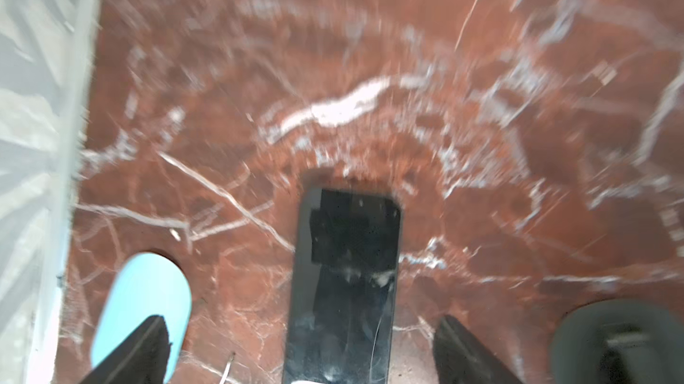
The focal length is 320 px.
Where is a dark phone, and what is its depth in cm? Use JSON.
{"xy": [346, 259], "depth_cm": 22.4}
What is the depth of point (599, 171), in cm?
20.8
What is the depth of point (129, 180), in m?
0.27
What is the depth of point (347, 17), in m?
0.24
